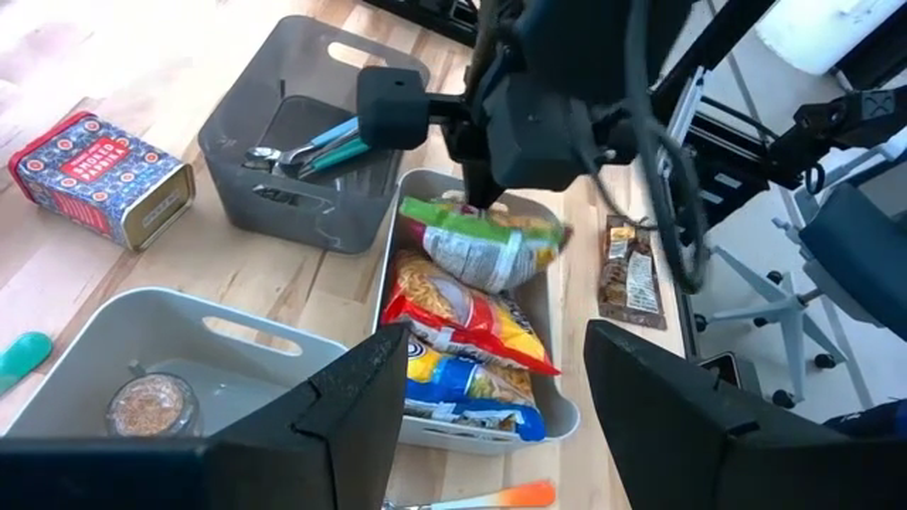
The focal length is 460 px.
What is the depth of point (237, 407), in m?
0.294
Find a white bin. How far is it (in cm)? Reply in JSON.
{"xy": [566, 415], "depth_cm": 30.1}
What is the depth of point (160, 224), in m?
0.336
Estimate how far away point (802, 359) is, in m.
1.673
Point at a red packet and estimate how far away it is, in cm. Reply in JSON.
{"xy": [457, 319], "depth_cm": 27.5}
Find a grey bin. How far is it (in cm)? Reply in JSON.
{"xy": [305, 135], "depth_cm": 44.1}
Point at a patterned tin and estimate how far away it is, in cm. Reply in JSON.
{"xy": [99, 163], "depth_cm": 30.8}
